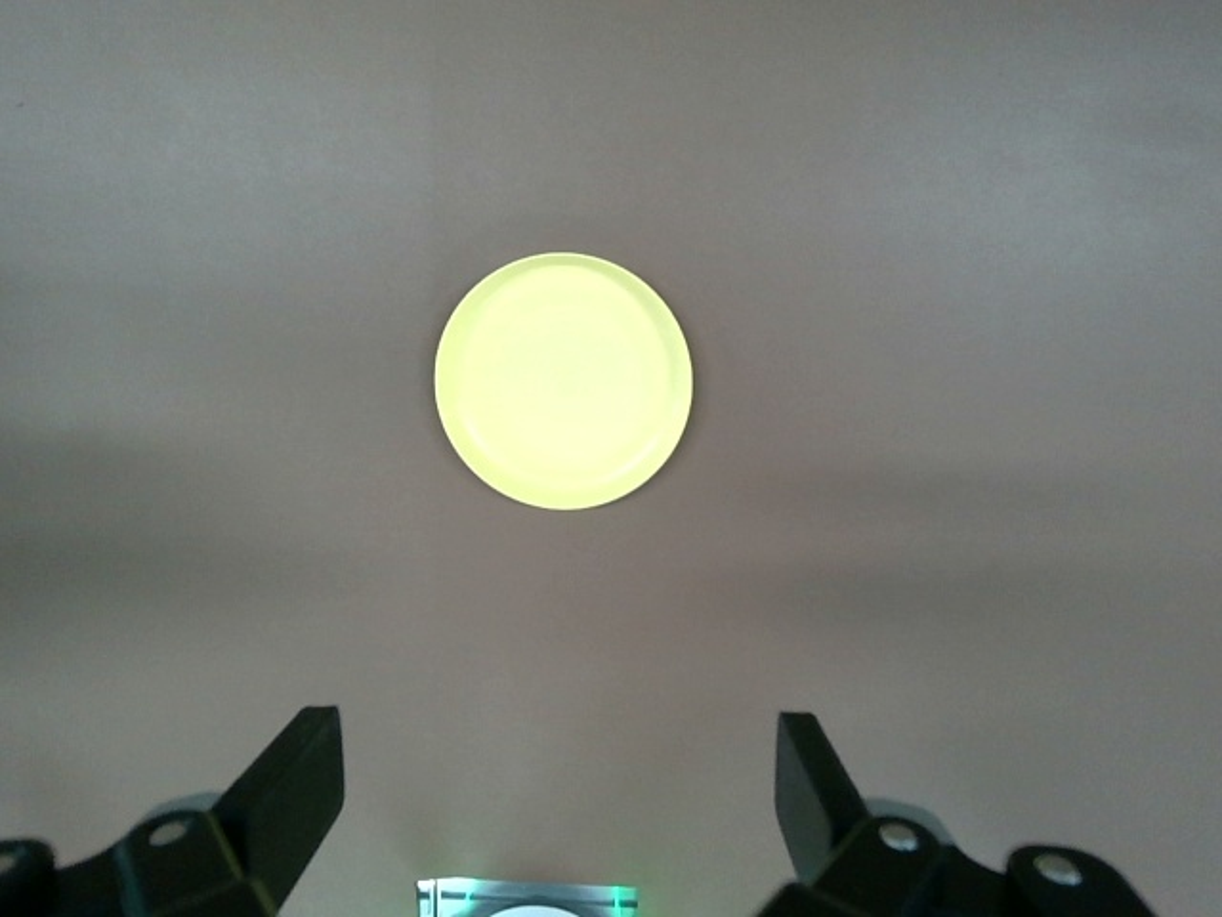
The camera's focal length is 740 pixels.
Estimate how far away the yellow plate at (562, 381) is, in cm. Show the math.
Physical size: about 18.6 cm
Edge pixels: (436, 381), (692, 381)
Size in pixels = 692 - 436 = 256 px
Depth = focal length * physical size / size in pixels = 740 * 18.6 / 256 = 53.8 cm
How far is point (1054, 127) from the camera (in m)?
0.510
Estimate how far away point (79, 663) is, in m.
0.601
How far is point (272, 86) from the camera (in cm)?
50.4
